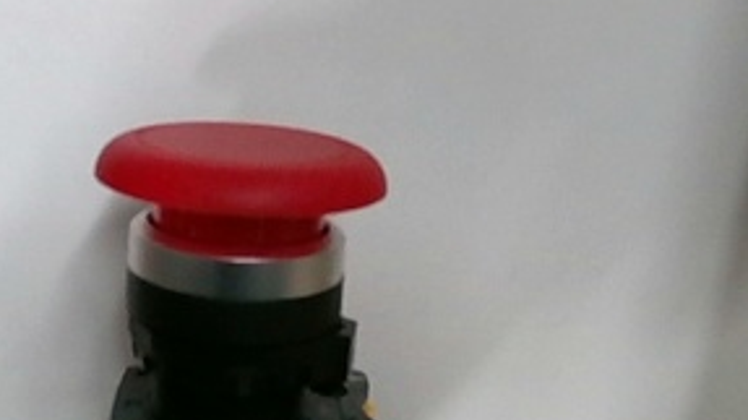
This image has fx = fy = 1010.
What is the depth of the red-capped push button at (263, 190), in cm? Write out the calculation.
Physical span ~ 3.5 cm
Edges: (115, 190), (384, 190)
Span in pixels = 384 - 115 = 269 px
Depth = focal length * physical span / span in pixels = 1010 * 3.5 / 269 = 13.1 cm
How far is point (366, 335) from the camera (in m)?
0.18
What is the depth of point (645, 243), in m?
0.18
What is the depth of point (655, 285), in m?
0.19
